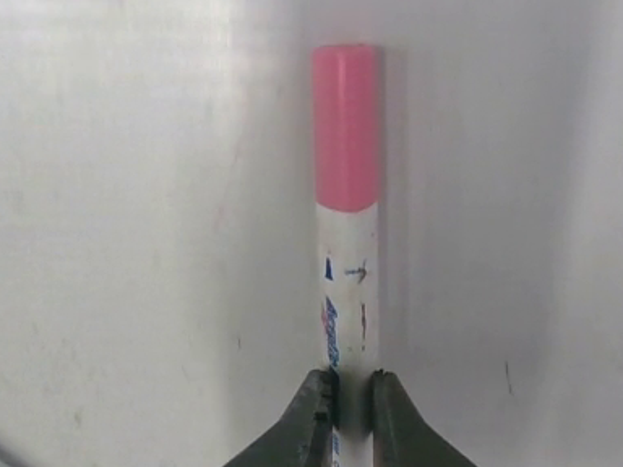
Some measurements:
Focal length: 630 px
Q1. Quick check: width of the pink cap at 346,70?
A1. 12 millimeters

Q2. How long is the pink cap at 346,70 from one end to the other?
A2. 31 millimeters

